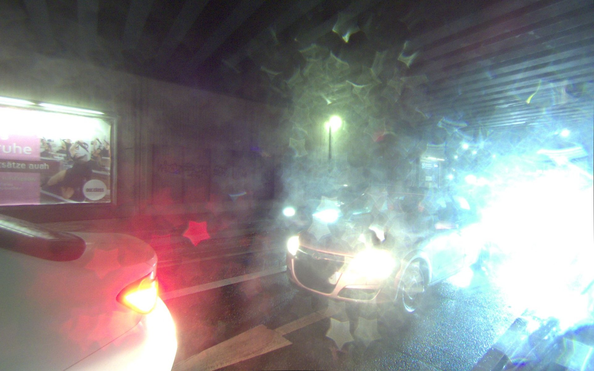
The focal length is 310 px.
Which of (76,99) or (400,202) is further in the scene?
(76,99)

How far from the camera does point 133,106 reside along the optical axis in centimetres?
1010

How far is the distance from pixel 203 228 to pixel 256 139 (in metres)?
5.86

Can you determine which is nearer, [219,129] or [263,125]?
[219,129]

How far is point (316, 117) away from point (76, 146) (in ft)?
34.3

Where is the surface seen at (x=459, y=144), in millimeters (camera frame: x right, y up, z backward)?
(34732, 7430, -63934)

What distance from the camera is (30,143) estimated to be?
27.3 feet

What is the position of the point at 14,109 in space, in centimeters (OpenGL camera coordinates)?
(-732, 183, -806)

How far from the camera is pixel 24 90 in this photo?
8282 millimetres

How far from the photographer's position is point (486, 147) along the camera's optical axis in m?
76.4

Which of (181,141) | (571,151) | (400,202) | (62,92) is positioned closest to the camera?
(400,202)

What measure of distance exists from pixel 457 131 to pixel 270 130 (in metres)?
16.2

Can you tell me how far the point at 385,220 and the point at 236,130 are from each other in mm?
8769

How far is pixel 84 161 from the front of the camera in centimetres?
914

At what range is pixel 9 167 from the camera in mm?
8021

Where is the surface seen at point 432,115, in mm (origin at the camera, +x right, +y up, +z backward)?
(8039, 3723, -17776)

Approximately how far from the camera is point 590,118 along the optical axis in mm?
17735

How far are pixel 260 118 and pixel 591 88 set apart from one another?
44.0 feet

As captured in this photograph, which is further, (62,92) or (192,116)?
(192,116)

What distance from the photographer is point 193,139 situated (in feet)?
37.7

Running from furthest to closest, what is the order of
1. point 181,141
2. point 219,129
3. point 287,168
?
point 287,168, point 219,129, point 181,141

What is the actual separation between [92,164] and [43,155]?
3.90 feet

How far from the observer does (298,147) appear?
1508 cm
